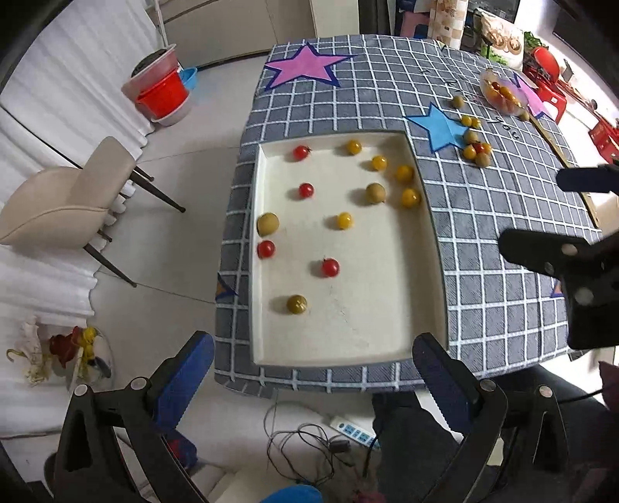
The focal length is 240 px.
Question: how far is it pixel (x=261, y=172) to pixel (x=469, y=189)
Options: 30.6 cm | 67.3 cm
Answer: 30.6 cm

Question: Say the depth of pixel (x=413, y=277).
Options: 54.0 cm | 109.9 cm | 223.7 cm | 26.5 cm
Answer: 26.5 cm

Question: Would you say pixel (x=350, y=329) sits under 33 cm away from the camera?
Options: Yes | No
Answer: Yes

